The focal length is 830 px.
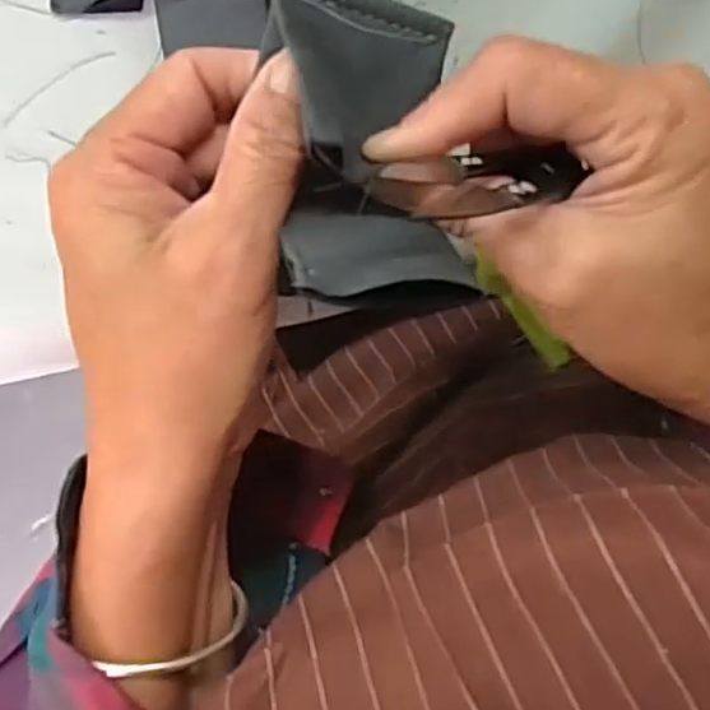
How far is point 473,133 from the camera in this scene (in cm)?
19.4

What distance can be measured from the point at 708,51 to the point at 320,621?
262 millimetres

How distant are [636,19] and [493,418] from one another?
0.17 m

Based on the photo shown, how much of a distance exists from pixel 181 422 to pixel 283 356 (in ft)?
0.73

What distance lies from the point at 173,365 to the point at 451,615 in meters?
0.09

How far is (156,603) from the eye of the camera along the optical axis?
22.1 cm

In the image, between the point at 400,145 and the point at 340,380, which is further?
the point at 340,380

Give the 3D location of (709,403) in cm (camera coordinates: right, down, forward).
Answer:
(9.1, 1.2, 21.6)

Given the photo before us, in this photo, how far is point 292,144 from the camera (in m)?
0.20

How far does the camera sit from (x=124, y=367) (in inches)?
7.78

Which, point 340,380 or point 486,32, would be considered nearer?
point 486,32

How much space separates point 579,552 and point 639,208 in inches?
3.13

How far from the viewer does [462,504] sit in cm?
24.7

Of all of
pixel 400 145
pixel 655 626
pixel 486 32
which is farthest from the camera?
pixel 486 32

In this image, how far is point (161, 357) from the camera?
0.19 metres

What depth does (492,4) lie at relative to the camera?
1.071 feet

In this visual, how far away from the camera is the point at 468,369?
37.3 cm

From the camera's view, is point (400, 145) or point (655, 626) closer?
point (655, 626)

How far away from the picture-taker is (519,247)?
0.655ft

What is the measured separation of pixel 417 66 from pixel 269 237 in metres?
0.06

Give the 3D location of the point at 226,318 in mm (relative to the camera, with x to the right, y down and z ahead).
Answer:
(-30, -9, 193)

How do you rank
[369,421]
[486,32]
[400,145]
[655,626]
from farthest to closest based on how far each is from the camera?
[369,421], [486,32], [400,145], [655,626]

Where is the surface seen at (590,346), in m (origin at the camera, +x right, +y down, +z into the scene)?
(0.059, -0.003, 0.209)
